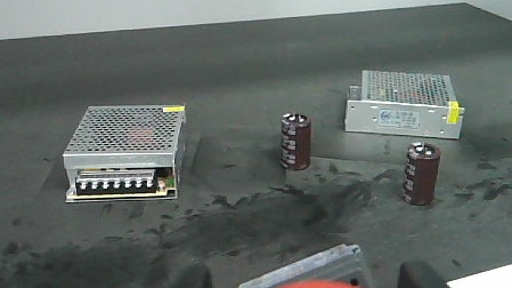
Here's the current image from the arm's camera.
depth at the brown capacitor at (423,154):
19.6 inches
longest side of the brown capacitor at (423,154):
2.2 inches
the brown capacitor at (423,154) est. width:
1.1 inches
